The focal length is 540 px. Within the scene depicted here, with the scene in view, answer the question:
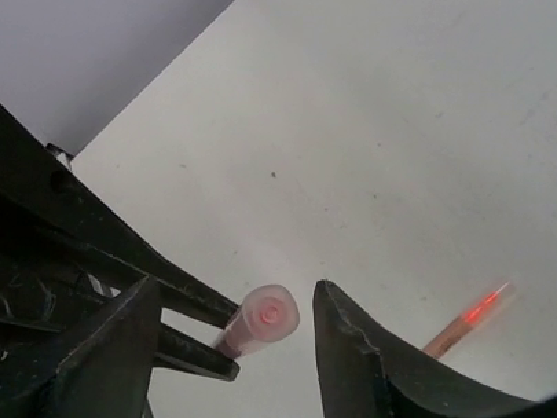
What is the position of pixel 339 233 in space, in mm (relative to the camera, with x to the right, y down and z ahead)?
(49, 20, 439)

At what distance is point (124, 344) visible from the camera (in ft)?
0.35

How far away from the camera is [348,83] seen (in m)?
0.50

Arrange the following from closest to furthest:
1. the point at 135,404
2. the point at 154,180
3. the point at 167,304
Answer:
the point at 135,404, the point at 167,304, the point at 154,180

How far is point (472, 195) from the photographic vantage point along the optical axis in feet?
1.30

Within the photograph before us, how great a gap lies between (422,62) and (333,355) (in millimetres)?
404

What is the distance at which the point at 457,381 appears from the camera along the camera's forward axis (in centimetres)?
8.1

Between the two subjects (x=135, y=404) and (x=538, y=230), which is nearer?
(x=135, y=404)

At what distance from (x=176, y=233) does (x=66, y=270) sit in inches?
13.79

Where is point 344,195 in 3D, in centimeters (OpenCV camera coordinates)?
(5.4, -1.0, 45.2)

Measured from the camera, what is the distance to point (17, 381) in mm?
76

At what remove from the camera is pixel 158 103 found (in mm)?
641

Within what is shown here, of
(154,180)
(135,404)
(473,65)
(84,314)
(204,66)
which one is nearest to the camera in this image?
(135,404)

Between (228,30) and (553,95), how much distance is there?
36.5 cm

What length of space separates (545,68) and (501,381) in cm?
23.2

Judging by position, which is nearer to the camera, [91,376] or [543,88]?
[91,376]

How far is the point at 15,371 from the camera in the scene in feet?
0.27

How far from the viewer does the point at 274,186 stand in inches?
19.49

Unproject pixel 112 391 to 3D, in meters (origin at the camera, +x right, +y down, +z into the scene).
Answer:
(-0.031, 0.034, 0.097)

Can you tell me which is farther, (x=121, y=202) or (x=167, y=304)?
(x=121, y=202)

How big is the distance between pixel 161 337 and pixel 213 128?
42.4 centimetres

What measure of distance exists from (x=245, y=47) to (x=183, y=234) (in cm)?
22.2

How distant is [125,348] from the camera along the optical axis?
0.11m
